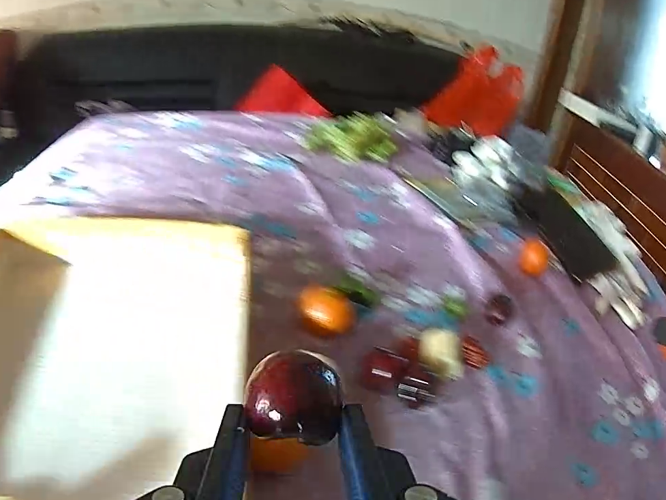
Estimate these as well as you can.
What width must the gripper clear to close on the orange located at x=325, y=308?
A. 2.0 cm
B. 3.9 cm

B

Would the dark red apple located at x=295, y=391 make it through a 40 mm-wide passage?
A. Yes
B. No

A

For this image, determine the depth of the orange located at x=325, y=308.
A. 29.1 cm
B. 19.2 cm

A

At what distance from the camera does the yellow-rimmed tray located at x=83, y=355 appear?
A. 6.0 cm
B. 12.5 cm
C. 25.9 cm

C

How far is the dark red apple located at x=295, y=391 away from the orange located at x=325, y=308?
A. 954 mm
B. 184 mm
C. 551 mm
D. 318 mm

B

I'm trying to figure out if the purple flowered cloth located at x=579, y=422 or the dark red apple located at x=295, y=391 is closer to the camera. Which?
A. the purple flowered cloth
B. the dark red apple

B

